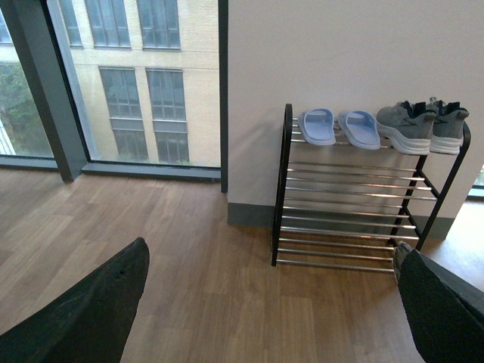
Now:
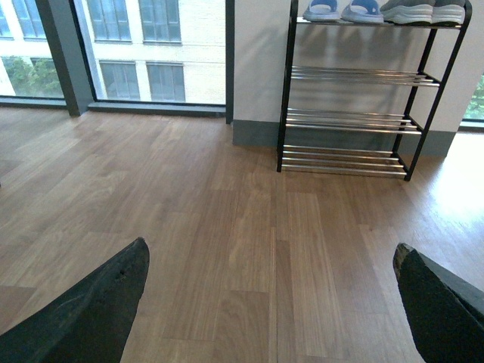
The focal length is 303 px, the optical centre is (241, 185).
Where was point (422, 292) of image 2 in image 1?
on the gripper
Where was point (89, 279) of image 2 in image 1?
on the gripper
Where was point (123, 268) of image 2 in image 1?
on the gripper
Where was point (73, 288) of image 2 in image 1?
on the gripper
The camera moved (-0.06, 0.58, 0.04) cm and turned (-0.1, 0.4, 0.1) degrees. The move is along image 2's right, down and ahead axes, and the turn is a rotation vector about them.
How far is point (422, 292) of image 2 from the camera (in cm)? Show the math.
Match in image 1: it moves with the camera, so can't triangulate
Depth ≈ 8.3 cm
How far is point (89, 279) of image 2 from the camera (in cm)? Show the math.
Match in image 1: it moves with the camera, so can't triangulate
Depth ≈ 7.6 cm
